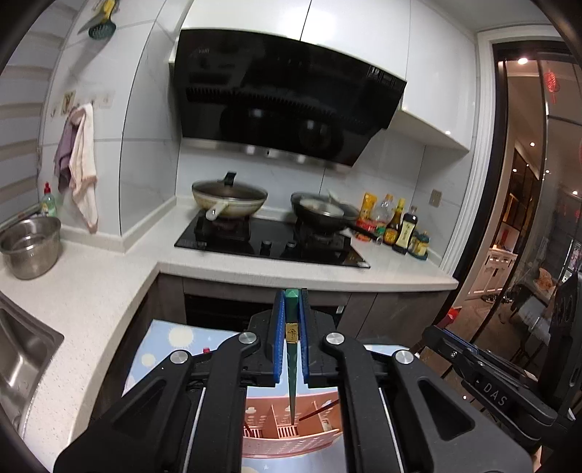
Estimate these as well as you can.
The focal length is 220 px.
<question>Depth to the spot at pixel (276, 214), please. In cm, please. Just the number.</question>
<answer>120.5</answer>
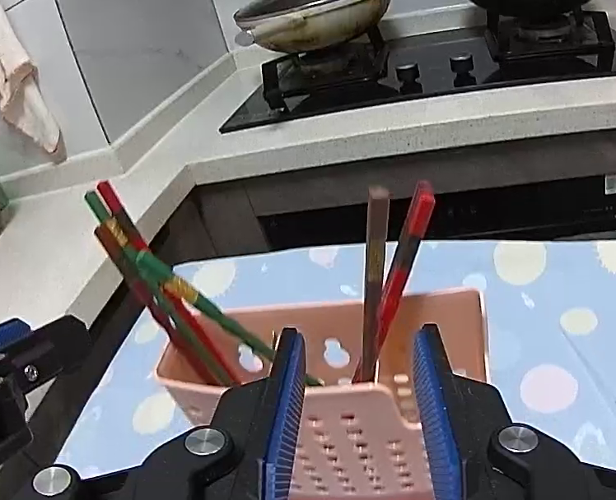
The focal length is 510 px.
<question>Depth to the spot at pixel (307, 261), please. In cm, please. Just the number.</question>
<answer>55.0</answer>
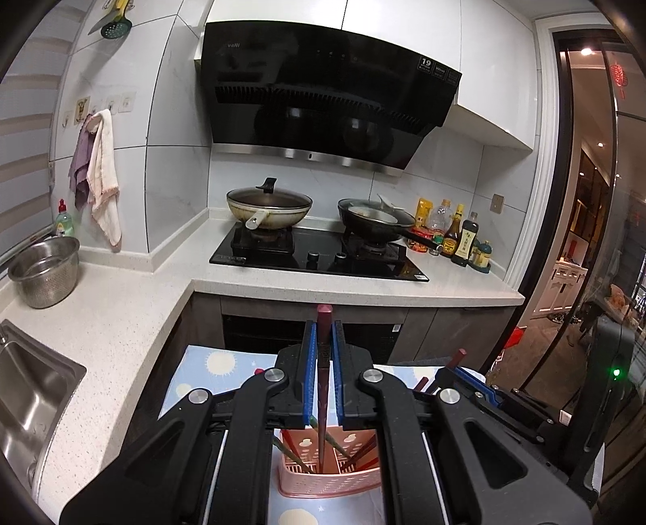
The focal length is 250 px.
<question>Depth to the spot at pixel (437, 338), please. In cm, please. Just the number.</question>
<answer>86.1</answer>
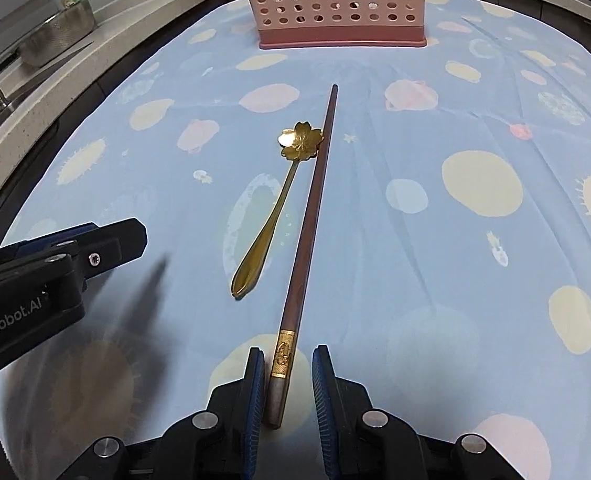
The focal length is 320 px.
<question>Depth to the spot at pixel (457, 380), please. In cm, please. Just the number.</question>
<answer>10.9</answer>
